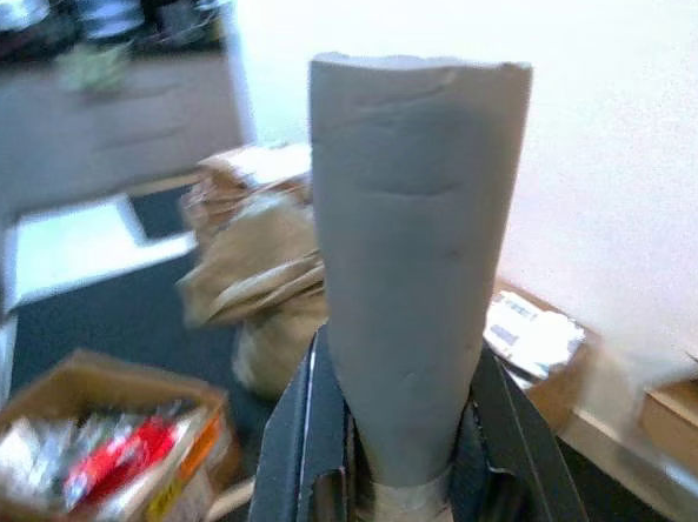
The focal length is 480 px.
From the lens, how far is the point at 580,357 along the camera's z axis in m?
0.899

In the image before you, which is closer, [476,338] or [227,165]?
[476,338]

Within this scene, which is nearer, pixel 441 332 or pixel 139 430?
pixel 441 332

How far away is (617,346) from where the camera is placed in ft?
2.876

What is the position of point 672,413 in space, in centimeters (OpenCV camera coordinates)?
(46.2, 21.8, 67.4)

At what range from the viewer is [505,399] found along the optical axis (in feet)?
0.257

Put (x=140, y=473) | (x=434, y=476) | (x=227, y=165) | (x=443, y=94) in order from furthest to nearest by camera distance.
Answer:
(x=227, y=165)
(x=140, y=473)
(x=434, y=476)
(x=443, y=94)

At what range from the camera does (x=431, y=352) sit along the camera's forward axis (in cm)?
6.2

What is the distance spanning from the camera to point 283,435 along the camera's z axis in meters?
0.067

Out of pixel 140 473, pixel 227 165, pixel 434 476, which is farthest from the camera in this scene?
pixel 227 165

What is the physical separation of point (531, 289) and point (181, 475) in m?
0.793

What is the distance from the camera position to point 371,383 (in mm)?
65

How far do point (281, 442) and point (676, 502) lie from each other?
107.5 cm

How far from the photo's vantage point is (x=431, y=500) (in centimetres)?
7.8

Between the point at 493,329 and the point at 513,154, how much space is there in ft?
3.274

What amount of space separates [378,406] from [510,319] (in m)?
1.000

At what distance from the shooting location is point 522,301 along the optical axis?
1021mm

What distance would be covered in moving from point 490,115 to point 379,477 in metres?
0.056

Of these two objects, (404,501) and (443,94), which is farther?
(404,501)

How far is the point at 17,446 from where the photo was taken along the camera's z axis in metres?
0.991

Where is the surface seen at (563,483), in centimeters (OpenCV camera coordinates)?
(3.2, 3.3, 7.0)

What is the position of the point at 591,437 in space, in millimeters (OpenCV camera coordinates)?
(501, 366, 976)

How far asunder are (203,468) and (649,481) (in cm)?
85.7
